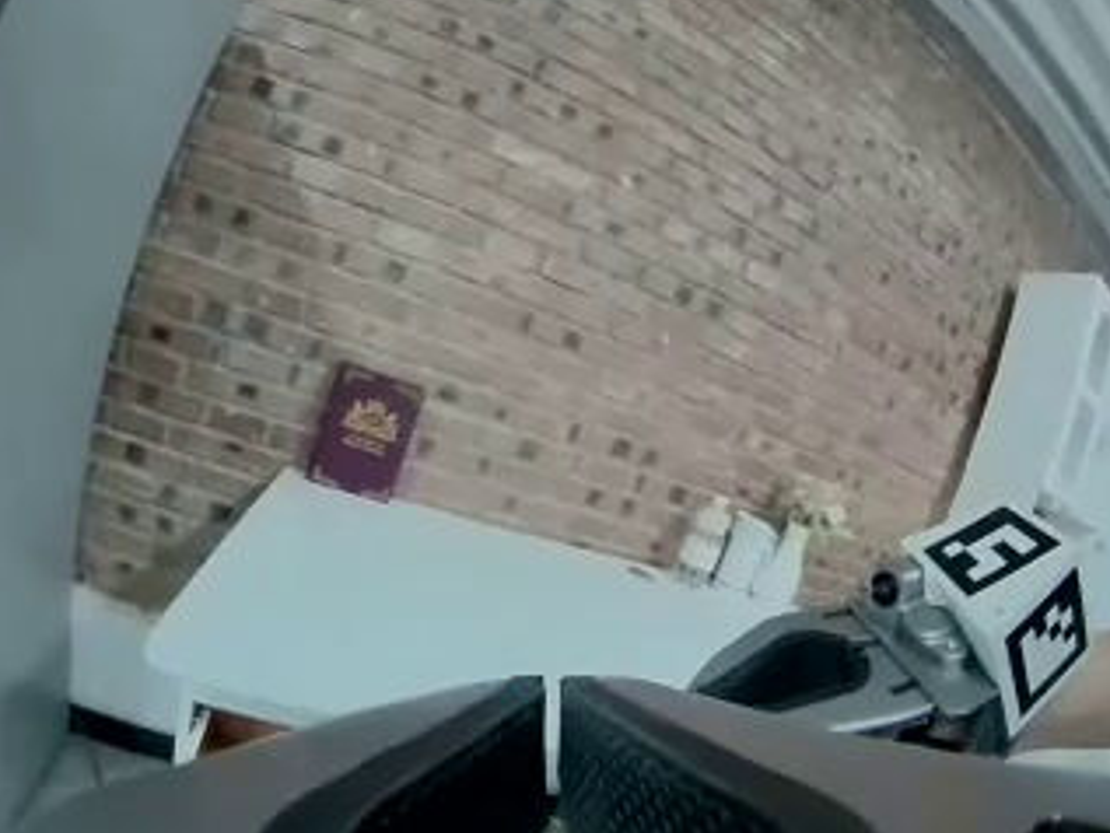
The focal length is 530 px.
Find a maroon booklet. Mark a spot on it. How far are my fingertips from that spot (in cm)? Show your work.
Where the fingertips would meet: pixel (574, 664), depth ≈ 11.0 cm
Maroon booklet: pixel (362, 446), depth ≈ 90.2 cm
Ahead = object depth - fingertip depth = 90.2 - 11.0 = 79.2 cm
Right of the fingertips ≈ -31.6 cm
Down from the fingertips ≈ -0.9 cm
Total distance = sqrt(ahead^2 + right^2 + down^2) = sqrt(79.2^2 + (-31.6)^2 + (-0.9)^2) = 85.3 cm
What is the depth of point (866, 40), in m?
1.071
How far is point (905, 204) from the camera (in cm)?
118.4
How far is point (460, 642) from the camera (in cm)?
59.9
